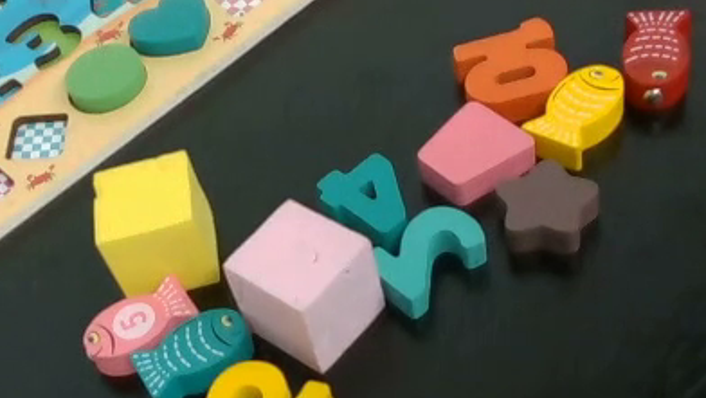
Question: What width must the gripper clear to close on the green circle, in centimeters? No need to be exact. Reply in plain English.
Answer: Roughly 4 centimeters.

